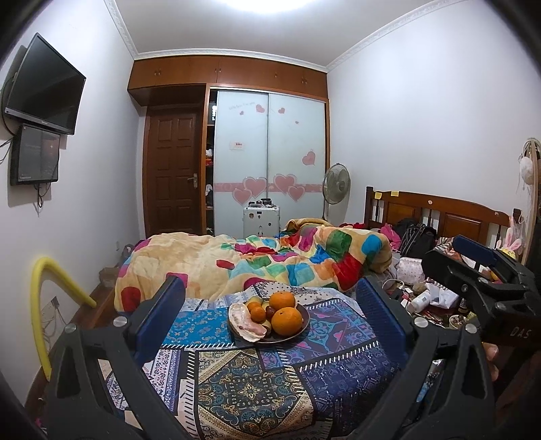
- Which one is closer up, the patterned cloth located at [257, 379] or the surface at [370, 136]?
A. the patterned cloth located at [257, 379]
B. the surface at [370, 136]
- A.
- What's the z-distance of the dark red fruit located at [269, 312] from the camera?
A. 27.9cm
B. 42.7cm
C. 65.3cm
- B.
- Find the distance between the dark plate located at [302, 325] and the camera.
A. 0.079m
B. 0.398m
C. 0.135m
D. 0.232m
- B.
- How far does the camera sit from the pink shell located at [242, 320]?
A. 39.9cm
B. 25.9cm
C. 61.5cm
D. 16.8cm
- A.
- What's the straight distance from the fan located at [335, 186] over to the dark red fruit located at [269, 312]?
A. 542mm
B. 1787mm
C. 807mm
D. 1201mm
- B.
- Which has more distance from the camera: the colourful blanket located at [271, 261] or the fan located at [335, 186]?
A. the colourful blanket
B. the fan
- B.
